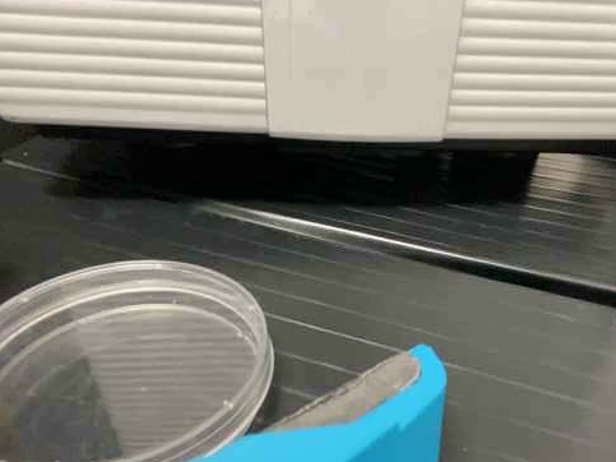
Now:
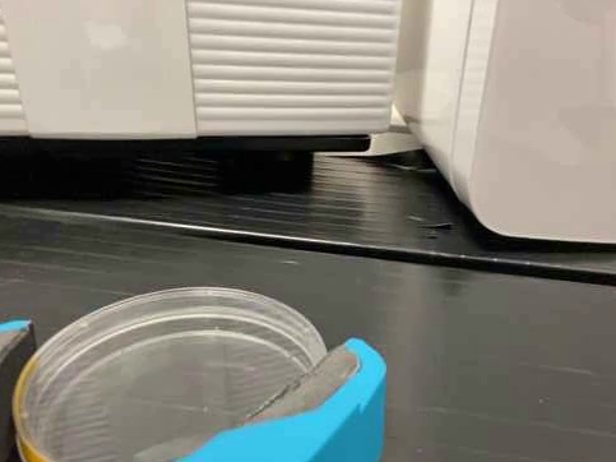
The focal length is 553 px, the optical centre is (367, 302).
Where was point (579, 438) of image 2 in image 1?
out of view
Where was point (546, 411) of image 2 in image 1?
out of view
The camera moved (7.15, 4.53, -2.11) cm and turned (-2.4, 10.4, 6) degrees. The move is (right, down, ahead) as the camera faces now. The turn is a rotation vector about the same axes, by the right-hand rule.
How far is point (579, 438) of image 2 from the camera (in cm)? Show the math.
Match in image 1: out of view, so can't triangulate
Depth by eye ≈ 13.3 cm
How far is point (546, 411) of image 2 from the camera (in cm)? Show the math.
Match in image 1: out of view, so can't triangulate
Depth by eye ≈ 13.9 cm
